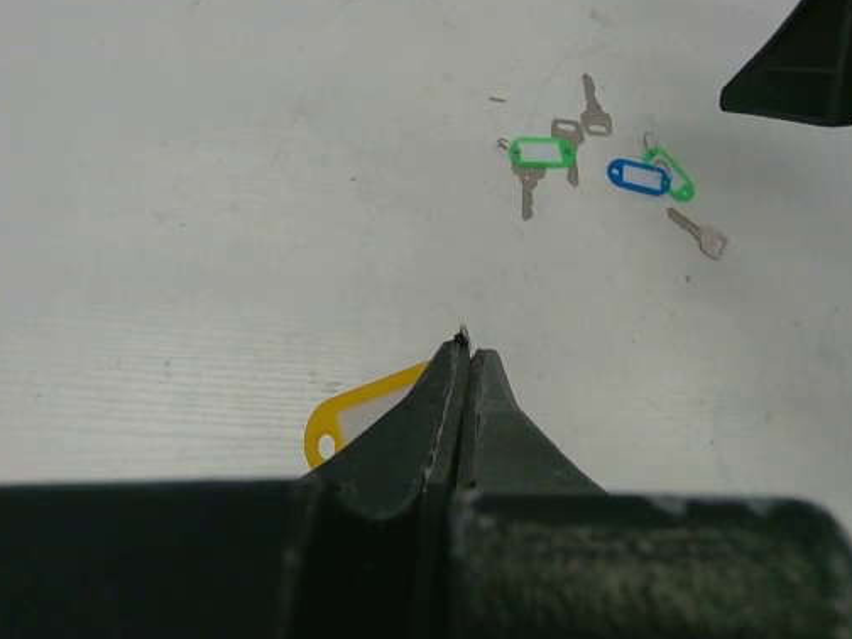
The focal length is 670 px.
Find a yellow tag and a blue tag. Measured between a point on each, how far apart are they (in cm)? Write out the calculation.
Yellow tag: at (340, 418), depth: about 36.8 cm
Blue tag: at (629, 174), depth: about 48.4 cm
Gap in the image plane: about 23.9 cm
Depth gap = 48.4 - 36.8 = 11.6 cm
Distance = sqrt(gap in the image plane^2 + depth gap^2) = sqrt(23.9^2 + 11.6^2) = 26.6 cm
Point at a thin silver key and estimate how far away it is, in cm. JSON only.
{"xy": [595, 122], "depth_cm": 49.0}
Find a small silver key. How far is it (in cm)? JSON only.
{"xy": [712, 240], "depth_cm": 48.9}
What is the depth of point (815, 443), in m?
0.461
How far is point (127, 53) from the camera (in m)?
0.395
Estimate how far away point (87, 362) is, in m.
0.337
